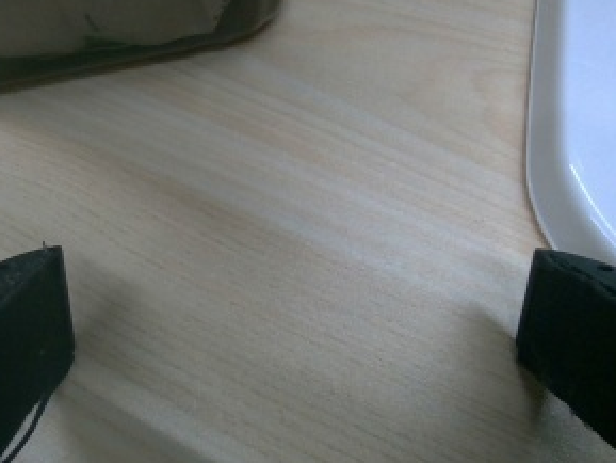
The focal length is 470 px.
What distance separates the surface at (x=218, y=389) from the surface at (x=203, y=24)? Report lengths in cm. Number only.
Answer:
9.2
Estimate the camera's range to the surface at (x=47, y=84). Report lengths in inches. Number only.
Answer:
4.8
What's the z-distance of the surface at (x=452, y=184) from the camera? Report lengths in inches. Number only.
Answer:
4.7
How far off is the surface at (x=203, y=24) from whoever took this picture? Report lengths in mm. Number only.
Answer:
120
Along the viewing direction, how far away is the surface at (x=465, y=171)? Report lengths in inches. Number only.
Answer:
4.8
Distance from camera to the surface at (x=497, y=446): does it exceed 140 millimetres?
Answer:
no
